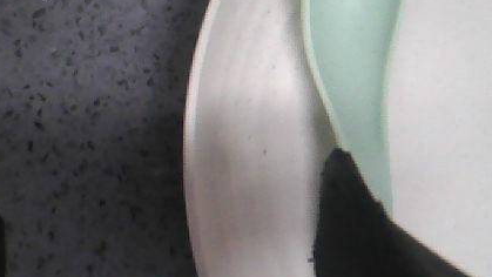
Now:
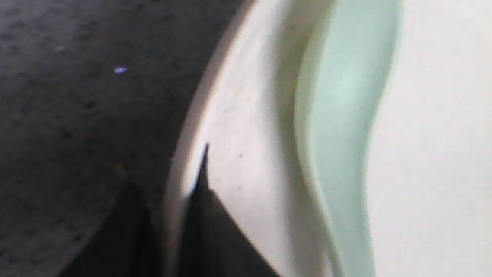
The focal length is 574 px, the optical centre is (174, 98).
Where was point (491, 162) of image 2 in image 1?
out of view
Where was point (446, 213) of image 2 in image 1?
out of view
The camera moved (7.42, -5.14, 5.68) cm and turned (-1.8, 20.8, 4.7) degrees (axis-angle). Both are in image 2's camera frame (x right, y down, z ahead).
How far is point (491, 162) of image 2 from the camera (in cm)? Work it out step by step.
In image 1: out of view, so can't triangulate
Depth by eye ≈ 22.0 cm
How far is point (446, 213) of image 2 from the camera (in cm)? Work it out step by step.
In image 1: out of view, so can't triangulate
Depth by eye ≈ 20.5 cm
